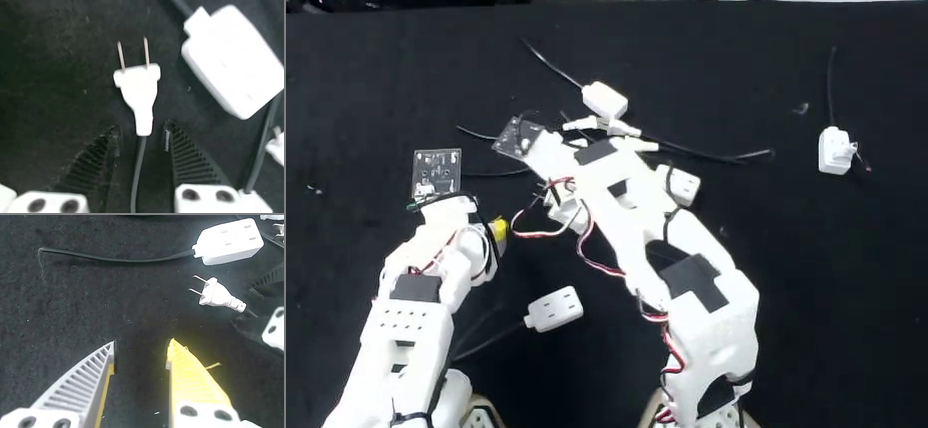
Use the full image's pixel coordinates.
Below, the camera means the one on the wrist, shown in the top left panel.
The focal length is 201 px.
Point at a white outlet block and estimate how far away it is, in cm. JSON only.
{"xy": [233, 60], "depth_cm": 9.4}
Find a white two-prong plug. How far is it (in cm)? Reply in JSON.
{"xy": [137, 89], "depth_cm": 11.0}
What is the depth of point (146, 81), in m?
0.109
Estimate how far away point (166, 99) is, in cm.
11.8
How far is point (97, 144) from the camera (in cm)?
10.6
